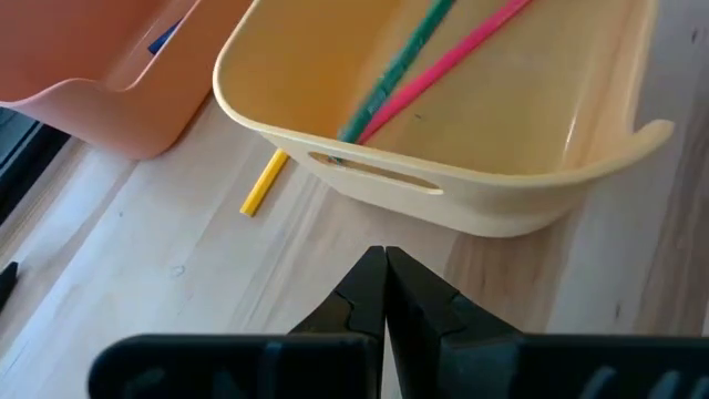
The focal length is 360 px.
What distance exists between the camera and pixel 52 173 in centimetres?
27.7

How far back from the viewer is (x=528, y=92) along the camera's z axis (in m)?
0.18

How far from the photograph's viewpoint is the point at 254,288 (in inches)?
7.17

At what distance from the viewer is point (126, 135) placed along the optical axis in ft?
0.72

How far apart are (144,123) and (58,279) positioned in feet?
0.38

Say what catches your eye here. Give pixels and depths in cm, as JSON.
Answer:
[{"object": "short yellow stick", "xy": [264, 182], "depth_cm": 20.4}]

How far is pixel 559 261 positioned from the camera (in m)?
0.14

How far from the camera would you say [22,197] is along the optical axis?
276 millimetres

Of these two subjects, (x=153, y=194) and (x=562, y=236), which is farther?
(x=153, y=194)

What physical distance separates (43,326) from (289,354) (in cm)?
26.3

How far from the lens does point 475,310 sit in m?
0.07

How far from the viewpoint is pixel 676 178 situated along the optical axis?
142 mm

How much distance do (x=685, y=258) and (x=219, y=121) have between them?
253 mm

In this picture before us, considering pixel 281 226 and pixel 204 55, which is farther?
pixel 204 55

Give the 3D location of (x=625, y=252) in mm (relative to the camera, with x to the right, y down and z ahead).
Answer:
(103, 19, 137)

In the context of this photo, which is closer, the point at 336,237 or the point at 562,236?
the point at 562,236

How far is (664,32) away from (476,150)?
105 mm

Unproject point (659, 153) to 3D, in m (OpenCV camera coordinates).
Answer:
(0.125, -0.020, 0.147)
